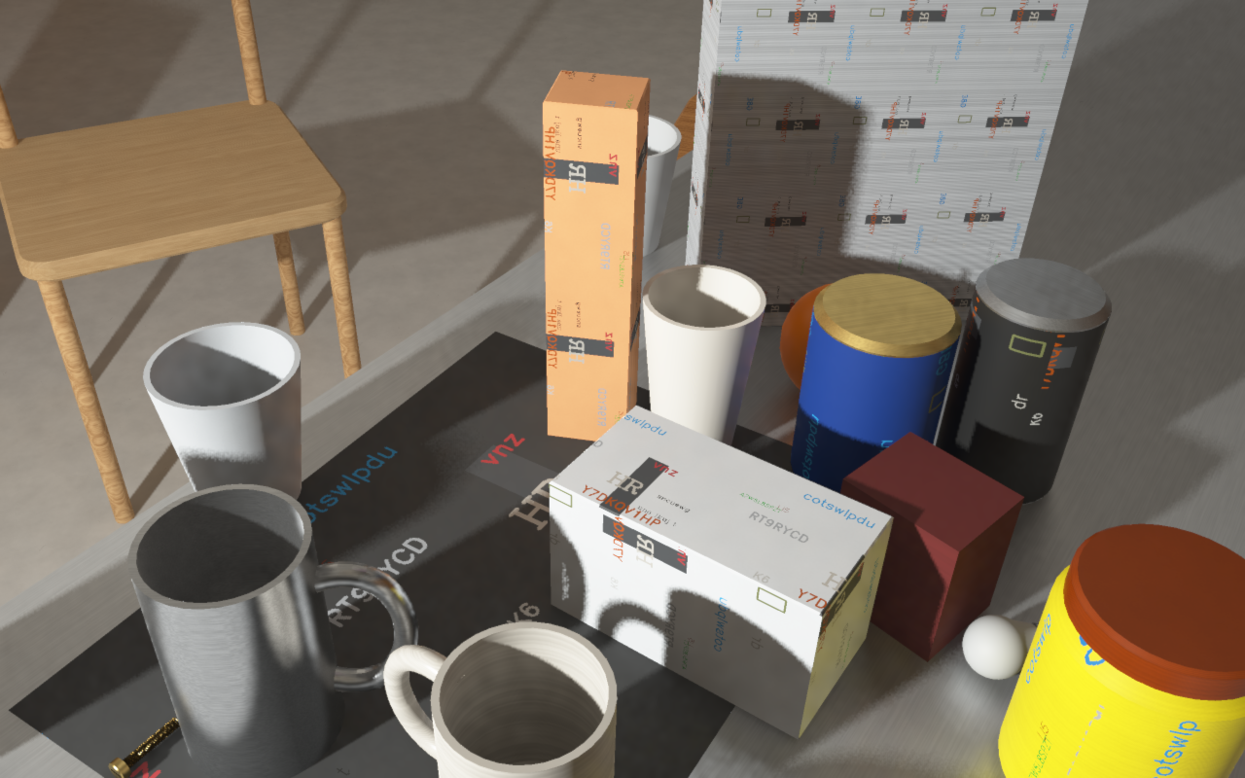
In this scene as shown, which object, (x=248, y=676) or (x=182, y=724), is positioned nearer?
(x=248, y=676)

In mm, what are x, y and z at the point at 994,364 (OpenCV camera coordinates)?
(187, -12, 573)

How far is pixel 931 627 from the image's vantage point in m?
0.523

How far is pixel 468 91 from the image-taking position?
3.115 m

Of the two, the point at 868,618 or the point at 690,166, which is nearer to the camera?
the point at 868,618

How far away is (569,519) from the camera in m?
0.513

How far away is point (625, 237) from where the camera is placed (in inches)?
22.57

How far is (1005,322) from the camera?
1.831ft

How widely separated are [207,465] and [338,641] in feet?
0.365

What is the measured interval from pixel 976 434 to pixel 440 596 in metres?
0.289

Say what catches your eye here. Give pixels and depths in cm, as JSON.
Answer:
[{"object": "mug", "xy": [512, 704], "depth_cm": 45.6}, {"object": "block", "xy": [934, 541], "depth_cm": 49.9}]

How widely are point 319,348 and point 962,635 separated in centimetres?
175.2

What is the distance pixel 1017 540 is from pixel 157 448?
1.617m

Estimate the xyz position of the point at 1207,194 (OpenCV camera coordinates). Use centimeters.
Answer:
(47.7, -15.9, 93.1)

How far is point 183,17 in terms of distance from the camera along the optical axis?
351.4cm

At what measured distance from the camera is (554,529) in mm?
523

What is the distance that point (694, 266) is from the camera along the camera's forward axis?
2.055ft

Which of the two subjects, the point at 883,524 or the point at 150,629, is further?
the point at 883,524
